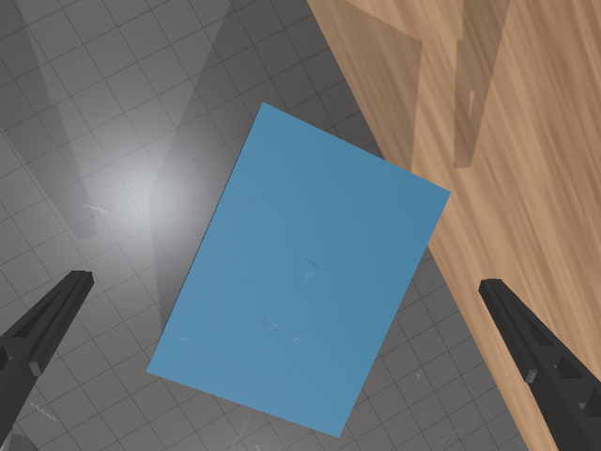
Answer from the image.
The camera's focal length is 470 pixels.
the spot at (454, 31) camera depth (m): 0.147
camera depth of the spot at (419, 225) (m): 0.123
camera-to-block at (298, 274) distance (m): 0.119
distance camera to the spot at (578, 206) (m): 0.161
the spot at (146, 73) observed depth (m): 0.135
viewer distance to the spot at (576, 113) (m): 0.157
